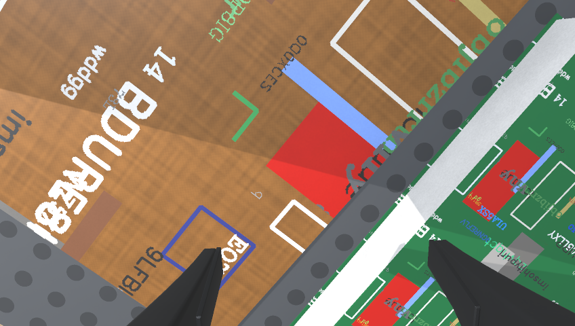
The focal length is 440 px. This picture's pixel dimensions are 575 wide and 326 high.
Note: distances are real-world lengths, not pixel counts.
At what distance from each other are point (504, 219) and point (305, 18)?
109 mm

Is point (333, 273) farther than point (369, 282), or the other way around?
point (333, 273)

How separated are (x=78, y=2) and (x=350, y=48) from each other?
11.2 centimetres

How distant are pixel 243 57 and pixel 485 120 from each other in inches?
4.00

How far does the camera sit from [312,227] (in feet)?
0.66

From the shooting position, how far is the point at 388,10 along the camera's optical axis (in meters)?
0.18

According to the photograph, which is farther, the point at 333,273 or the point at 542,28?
the point at 333,273

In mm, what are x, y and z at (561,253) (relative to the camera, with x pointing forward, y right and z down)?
(166, 104, 34)

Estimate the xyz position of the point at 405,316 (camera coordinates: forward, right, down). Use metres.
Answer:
(0.174, 0.047, 0.061)

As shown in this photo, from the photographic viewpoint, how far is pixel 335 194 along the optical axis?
19.7cm

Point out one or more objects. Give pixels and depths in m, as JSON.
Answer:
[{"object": "book", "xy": [477, 203], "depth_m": 0.161}]

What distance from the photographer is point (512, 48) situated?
7.13 inches

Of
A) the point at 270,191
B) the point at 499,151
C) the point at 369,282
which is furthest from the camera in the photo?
the point at 270,191

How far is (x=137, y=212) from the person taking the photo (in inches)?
7.87

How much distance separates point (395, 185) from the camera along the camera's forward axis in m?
0.20

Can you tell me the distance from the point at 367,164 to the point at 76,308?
0.516 ft

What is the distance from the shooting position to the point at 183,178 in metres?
0.20

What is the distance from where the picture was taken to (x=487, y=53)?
18.2 cm
